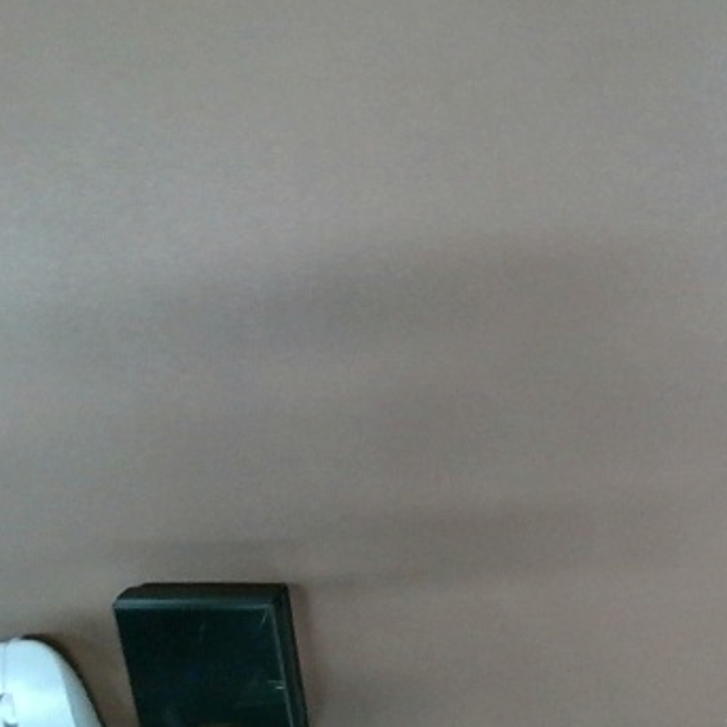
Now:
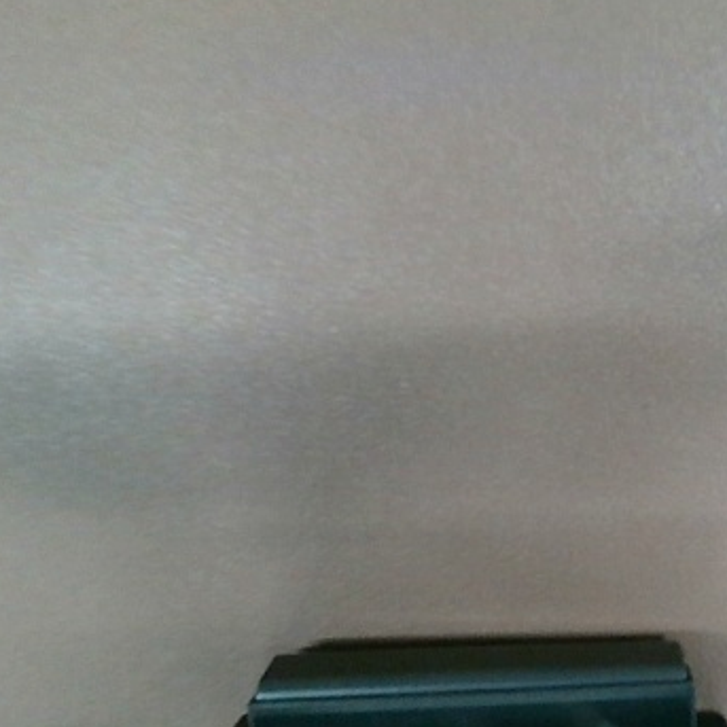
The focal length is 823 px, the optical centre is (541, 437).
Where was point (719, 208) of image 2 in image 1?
[273, 422]
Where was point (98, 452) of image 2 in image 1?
[46, 504]
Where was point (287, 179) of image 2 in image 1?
[110, 402]
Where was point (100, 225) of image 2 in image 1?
[40, 416]
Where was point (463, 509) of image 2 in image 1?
[189, 533]
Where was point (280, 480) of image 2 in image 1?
[118, 518]
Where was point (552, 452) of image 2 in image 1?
[221, 512]
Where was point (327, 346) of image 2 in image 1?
[131, 467]
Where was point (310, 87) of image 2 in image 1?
[116, 368]
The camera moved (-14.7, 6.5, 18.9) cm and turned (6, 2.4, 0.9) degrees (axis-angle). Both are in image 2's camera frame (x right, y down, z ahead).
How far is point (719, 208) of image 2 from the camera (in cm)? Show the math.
In image 1: (273, 422)
Lens distortion: small
Corrected for the turn = (273, 422) rotated by (-6, -2.4, -0.9) degrees = (234, 513)
Parallax in x = 234 − 719 = -485 px
Pixels from centre = 234 − 541 = -307 px
Depth = (focal length × move right − pixels from centre × move ahead) ÷ parallax = (823 × (-14.7) − (-307) × 18.9) ÷ (-485) = (-12098.1 − (-5802.3)) ÷ (-485) = -6295.8 ÷ (-485) = 13.0 cm
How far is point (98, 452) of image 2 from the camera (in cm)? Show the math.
In image 1: (46, 504)
Lens distortion: small
Corrected for the turn = (46, 504) rotated by (-6, -2.4, -0.9) degrees = (-8, 603)
Parallax in y = 603 − 452 = 151 px
Pixels from centre = 603 − 437 = 166 px
Depth = (focal length × move down − pixels from centre × move ahead) ÷ parallax = (823 × 6.5 − 166 × 18.9) ÷ 151 = (5349.5 − 3137.4) ÷ 151 = 2212.1 ÷ 151 = 14.6 cm
